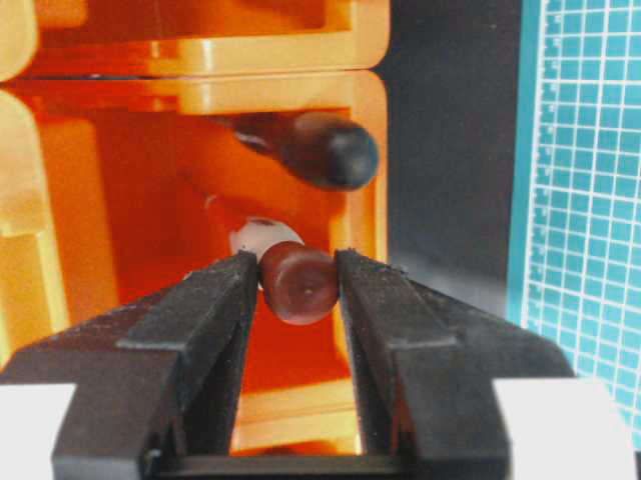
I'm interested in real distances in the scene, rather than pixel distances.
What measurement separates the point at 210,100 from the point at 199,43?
0.049 ft

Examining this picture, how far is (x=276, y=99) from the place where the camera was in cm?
17.4

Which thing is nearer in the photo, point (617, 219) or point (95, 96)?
point (95, 96)

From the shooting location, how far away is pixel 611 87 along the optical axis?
0.910 feet

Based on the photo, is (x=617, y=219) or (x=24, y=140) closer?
(x=24, y=140)

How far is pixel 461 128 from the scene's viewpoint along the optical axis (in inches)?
13.52

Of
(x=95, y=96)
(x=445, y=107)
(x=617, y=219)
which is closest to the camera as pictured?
(x=95, y=96)

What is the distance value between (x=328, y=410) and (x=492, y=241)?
175 millimetres

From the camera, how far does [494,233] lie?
13.42 inches

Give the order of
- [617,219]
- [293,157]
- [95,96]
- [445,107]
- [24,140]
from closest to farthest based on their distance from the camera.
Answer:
[24,140] < [293,157] < [95,96] < [617,219] < [445,107]

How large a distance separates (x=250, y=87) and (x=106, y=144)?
156 millimetres

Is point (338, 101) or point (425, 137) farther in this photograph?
point (425, 137)

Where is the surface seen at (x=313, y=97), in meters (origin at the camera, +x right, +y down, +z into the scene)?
(0.001, -0.038, 0.176)

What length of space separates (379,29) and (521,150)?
0.165m

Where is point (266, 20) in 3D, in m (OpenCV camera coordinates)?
(-0.016, -0.081, 0.238)

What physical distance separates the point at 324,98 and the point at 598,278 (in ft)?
0.624

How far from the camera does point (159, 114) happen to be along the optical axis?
31.5cm

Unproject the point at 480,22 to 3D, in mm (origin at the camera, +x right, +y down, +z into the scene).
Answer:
(87, -108, 321)

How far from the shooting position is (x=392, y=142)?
1.260 ft

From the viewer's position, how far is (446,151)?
13.95 inches

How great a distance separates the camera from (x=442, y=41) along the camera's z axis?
341 mm

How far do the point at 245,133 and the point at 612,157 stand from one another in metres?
0.174

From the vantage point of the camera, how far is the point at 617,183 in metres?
0.284
